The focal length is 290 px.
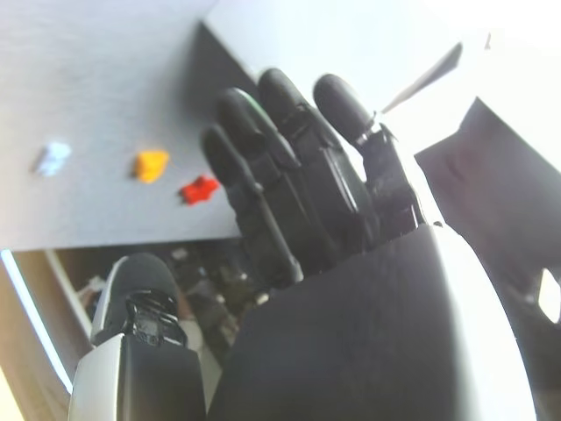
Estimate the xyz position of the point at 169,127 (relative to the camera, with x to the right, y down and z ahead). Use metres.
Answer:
(-0.149, -0.110, 0.331)

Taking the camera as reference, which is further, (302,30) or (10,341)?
(10,341)

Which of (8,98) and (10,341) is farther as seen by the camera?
(10,341)

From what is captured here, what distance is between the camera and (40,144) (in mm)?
253

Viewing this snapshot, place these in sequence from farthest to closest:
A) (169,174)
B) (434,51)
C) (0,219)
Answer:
(169,174) > (0,219) > (434,51)

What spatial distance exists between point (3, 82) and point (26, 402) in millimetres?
477

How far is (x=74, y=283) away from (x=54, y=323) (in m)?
0.100

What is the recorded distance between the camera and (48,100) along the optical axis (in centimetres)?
22.6

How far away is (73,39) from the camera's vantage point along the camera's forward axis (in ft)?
0.666

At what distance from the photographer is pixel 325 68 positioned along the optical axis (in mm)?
206

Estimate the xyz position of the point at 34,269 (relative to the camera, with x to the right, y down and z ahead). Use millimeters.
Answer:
(-521, 90, 556)

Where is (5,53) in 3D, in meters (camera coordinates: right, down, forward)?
(-0.196, -0.114, 0.184)

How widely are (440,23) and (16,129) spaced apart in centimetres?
32.8

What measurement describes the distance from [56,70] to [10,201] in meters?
0.155

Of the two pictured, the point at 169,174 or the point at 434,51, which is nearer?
the point at 434,51

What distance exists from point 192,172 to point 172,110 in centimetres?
13.0

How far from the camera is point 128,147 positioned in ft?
1.044

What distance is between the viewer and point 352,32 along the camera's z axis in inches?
7.87

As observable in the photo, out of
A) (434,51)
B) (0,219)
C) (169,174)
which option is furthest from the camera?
(169,174)

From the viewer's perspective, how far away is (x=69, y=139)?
267 millimetres

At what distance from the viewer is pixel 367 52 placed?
0.196 meters

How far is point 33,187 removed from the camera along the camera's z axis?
28.5 cm

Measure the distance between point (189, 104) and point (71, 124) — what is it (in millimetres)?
113
